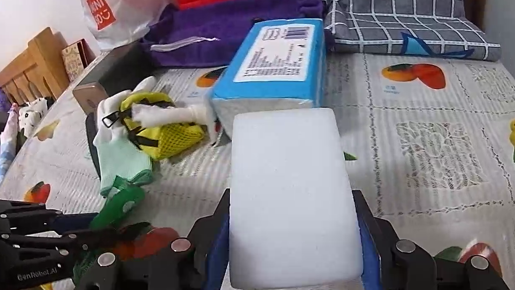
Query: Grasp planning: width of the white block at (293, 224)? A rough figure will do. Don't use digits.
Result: forty-eight millimetres
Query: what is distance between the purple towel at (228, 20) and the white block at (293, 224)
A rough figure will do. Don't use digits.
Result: four hundred ninety-five millimetres
